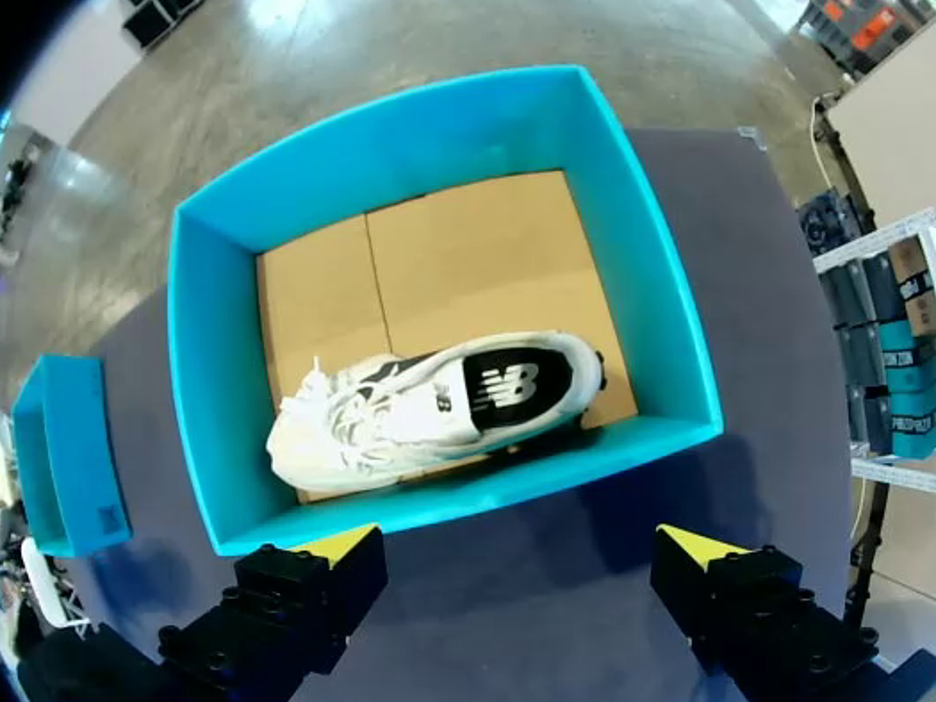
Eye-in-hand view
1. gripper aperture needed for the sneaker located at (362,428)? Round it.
The true width of the sneaker located at (362,428) is 0.07 m.
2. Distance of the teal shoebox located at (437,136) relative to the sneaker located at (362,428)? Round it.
A straight line from the sneaker located at (362,428) to the teal shoebox located at (437,136) would be 0.25 m long.
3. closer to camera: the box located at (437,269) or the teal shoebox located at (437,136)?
From the camera's viewpoint, the closer of the box located at (437,269) and the teal shoebox located at (437,136) is the teal shoebox.
